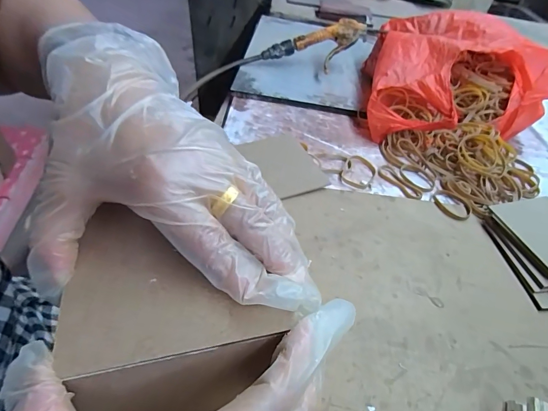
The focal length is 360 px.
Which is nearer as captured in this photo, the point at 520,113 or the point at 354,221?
the point at 354,221

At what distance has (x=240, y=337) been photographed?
0.551ft

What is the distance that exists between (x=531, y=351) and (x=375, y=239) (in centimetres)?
17.9

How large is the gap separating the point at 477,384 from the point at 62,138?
1.086 feet

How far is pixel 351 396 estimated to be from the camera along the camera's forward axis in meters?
0.255

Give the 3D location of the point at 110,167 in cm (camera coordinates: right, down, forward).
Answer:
(-7.5, -1.7, 18.1)

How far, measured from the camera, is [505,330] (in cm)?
30.5

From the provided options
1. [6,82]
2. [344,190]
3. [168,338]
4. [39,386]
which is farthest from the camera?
[344,190]

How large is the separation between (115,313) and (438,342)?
26.0 cm

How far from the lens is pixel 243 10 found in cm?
121.6

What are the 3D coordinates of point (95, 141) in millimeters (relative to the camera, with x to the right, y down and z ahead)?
(-84, -30, 186)

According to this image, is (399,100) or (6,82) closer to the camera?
(6,82)

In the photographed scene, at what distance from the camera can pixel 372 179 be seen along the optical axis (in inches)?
18.31

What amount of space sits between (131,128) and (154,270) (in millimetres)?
72

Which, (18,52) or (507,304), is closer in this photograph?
(18,52)

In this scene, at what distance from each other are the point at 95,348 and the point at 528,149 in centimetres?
67.2

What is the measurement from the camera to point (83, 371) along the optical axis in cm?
15.4

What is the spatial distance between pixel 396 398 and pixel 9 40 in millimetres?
376

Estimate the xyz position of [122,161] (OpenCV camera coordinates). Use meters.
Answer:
(-0.069, -0.020, 0.180)

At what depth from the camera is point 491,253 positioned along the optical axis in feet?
1.232

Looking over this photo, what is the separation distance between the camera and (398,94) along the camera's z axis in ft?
1.831

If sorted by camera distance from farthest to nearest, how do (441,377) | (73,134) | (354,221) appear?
(354,221)
(441,377)
(73,134)

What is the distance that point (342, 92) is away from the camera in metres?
0.630
